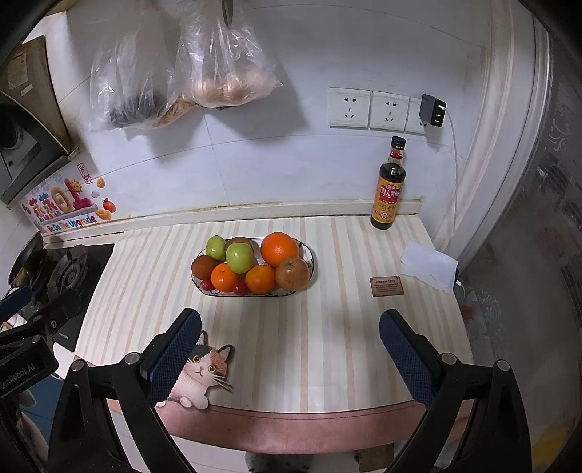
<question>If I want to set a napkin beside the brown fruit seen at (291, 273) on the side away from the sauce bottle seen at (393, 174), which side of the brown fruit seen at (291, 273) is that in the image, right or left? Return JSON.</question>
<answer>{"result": "left"}</answer>
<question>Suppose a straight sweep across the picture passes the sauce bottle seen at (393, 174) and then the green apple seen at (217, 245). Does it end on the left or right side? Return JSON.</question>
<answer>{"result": "left"}</answer>
